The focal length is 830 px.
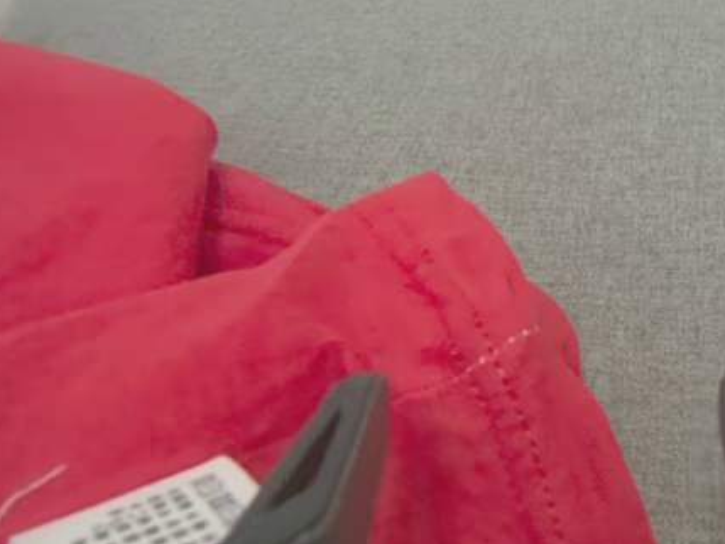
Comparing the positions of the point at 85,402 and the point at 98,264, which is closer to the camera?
the point at 85,402

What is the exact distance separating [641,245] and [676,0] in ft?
0.449

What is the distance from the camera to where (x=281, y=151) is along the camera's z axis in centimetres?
24.6

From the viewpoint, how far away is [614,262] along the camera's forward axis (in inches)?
7.05

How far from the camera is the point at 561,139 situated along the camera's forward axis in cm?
22.0

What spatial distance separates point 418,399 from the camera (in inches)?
5.16

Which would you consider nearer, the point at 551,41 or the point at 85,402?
the point at 85,402

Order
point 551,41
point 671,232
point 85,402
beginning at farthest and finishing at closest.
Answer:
point 551,41, point 671,232, point 85,402

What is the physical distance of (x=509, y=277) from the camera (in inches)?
5.58

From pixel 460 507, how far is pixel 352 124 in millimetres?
144

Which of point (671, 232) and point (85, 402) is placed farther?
point (671, 232)

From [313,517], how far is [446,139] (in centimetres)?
16.0

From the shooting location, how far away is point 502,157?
0.722ft

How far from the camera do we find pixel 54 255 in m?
0.191

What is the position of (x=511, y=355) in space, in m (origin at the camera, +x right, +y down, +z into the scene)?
(0.024, 0.013, 0.132)

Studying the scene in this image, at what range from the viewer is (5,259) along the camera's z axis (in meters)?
0.192

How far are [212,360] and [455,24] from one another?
18.9 cm

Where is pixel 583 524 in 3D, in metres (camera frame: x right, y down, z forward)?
(0.035, 0.041, 0.126)

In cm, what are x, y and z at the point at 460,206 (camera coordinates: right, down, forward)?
(1.8, -1.2, 15.6)

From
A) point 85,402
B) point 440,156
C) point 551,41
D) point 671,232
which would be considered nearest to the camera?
point 85,402

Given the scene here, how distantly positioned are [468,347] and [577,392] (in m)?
0.020

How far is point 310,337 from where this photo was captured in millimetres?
141

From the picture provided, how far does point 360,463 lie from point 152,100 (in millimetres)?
140
